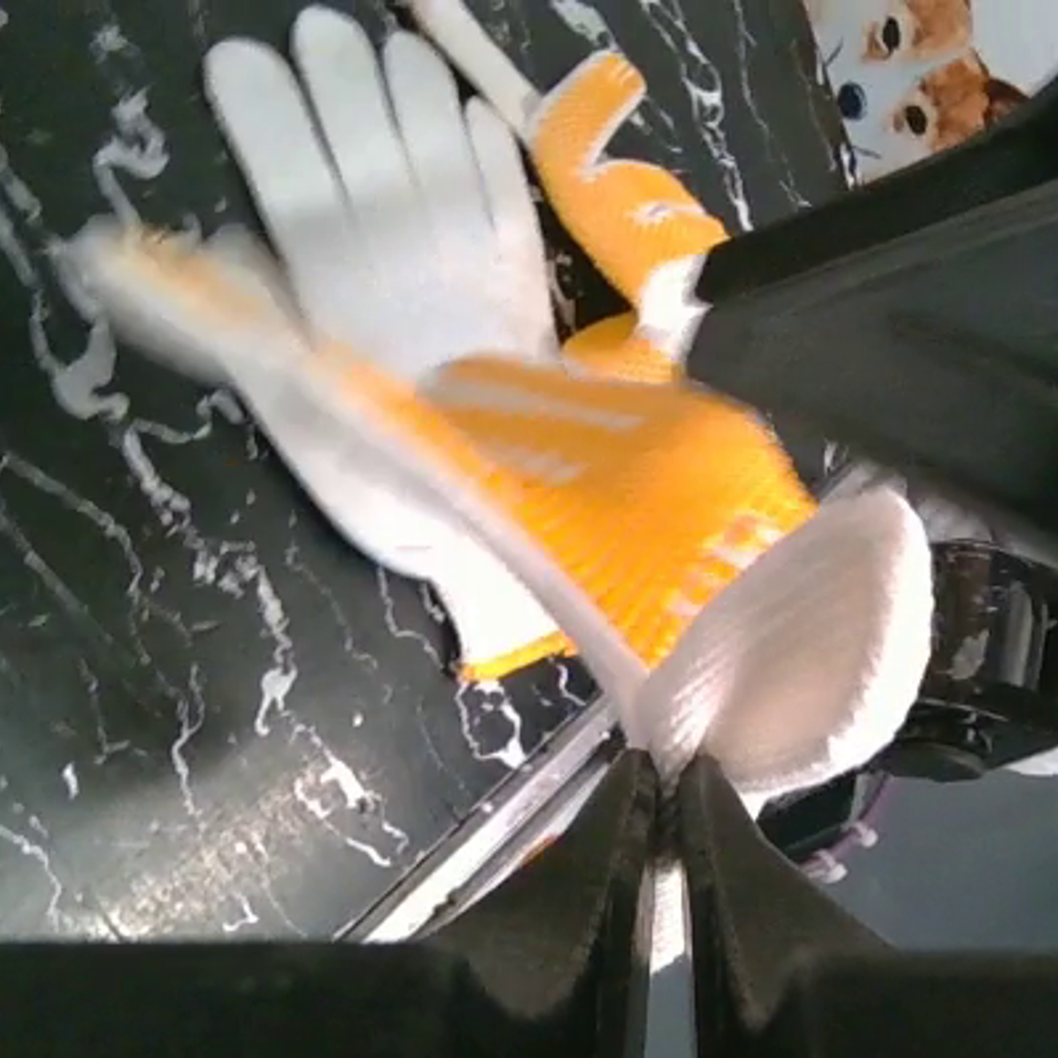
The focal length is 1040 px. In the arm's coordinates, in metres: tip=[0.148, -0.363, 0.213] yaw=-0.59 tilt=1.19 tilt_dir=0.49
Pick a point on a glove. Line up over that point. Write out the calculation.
Glove: at (393, 205)
Going straight down, the gripper lands at: (666, 776)
Error right in the image ≈ 0.076 m, ignoring height (the point only appears left of the landing spot because of the viewpoint)
Error up in the image ≈ 0.185 m
Image right, in the arm's axes = (cos(yaw), sin(yaw)) = (cos(-0.59), sin(-0.59)) = (0.831, -0.556)
Image up, in the arm's axes = (-sin(yaw), cos(yaw)) = (0.556, 0.831)
Move = error right × image right + error up × image up = 0.076 × (0.831, -0.556) + 0.185 × (0.556, 0.831) = (0.166, 0.111) m
New position = tip + move = (0.148, -0.363) + (0.166, 0.111) = (0.314, -0.252) m
Distance to move = √(0.166² + 0.111²) = 0.200 m
Lined up already (within 0.02 m)? 0.200 ≥ 0.02, so no
